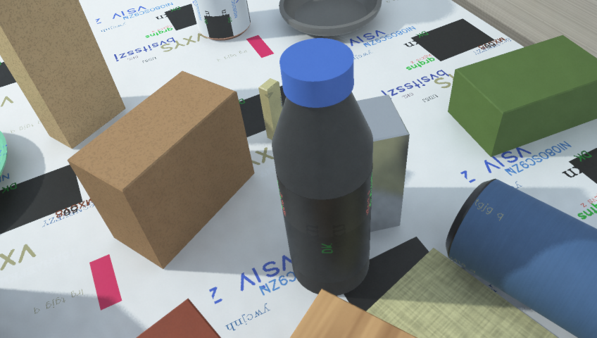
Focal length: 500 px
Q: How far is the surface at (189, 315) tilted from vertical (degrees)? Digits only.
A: 90
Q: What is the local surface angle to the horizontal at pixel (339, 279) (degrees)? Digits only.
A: 89
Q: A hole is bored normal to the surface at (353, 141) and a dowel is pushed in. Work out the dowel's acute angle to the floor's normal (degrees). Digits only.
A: 70
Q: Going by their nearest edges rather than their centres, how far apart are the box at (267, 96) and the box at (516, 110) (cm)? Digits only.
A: 12.8
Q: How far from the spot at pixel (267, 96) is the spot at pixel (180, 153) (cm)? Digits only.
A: 9.1
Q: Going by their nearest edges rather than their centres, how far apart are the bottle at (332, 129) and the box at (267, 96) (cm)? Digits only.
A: 9.2
